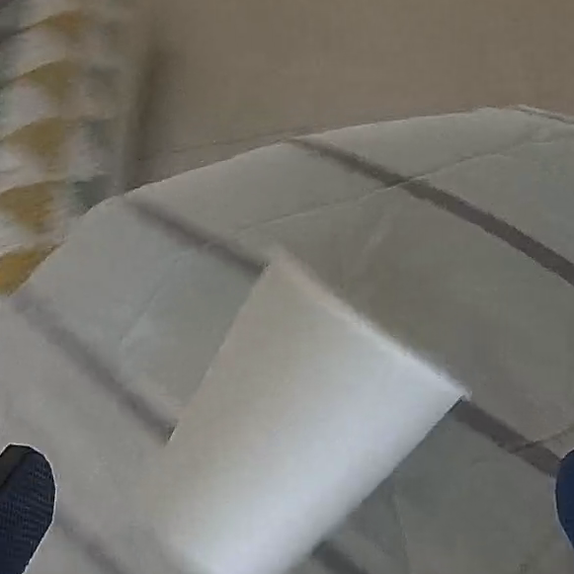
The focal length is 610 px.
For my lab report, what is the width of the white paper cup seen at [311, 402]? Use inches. 2.3 in
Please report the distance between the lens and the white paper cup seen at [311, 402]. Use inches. 6.1 in
